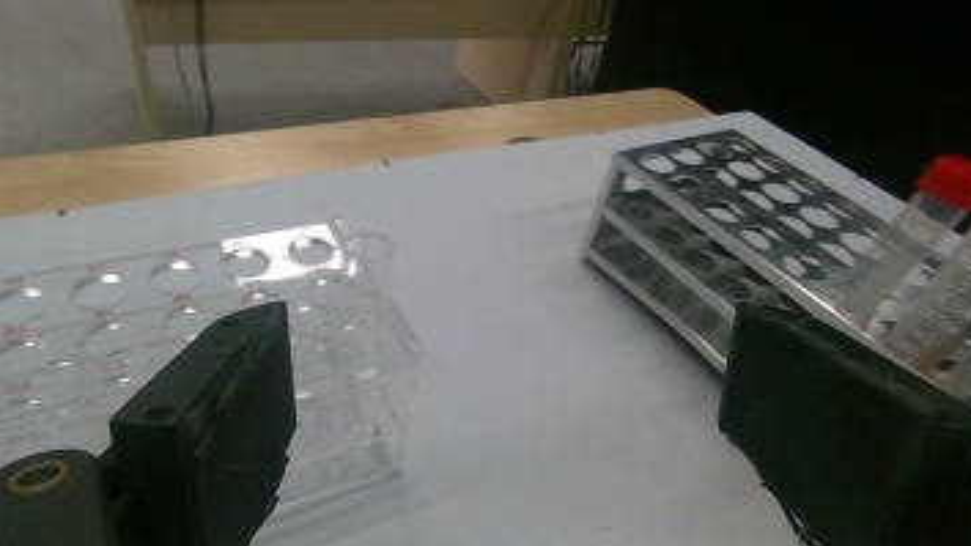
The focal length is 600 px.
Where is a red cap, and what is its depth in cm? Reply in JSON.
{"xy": [958, 179], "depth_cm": 20.4}
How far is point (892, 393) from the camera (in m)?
0.069
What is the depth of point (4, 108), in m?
1.685
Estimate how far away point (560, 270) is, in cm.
35.8
